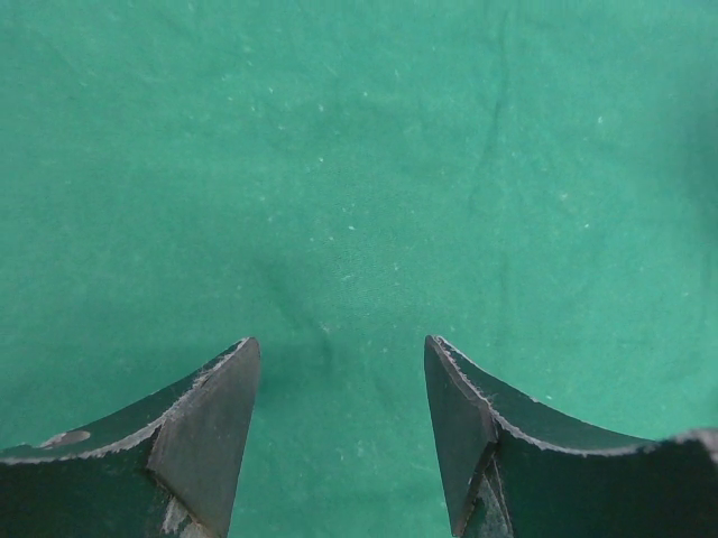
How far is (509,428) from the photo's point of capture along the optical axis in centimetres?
7.4

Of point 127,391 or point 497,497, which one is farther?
point 127,391

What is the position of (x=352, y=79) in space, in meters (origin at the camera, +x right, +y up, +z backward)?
(-0.007, 0.103, -0.232)

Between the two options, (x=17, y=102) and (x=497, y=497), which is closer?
(x=497, y=497)

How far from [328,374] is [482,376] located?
4.90 inches

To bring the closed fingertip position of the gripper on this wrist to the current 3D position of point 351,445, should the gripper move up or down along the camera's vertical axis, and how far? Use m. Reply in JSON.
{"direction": "down", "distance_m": 0.063}

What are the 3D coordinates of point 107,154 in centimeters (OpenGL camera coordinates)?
(-11.4, 5.2, -19.0)

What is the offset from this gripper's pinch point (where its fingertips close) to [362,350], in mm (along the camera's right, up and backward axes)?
(6, -16, -77)

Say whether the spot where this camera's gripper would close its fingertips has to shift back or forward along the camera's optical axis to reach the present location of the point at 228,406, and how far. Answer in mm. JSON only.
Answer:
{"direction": "back", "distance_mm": 35}

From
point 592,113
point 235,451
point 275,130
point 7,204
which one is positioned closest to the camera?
point 235,451

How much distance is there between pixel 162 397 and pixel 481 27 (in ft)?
0.886

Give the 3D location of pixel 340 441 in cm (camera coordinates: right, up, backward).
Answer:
(-1.3, -8.4, -21.8)

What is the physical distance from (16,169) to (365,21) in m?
0.182

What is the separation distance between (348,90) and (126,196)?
0.122 m

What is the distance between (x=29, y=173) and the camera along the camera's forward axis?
18.0 centimetres

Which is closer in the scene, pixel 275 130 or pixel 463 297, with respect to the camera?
pixel 275 130

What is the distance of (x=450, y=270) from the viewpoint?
0.246 meters

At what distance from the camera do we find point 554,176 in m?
0.277

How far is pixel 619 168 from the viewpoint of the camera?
0.977 feet

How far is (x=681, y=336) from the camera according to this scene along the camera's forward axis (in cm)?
30.8

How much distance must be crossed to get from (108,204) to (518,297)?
0.221 meters

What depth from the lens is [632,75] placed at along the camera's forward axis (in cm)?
30.7

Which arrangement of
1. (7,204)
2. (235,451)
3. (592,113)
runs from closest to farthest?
(235,451), (7,204), (592,113)

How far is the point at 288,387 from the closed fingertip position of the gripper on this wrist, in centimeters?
7.6

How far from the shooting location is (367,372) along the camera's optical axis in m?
0.225

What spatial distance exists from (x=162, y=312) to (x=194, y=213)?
0.047 meters

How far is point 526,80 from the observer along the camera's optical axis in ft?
0.897
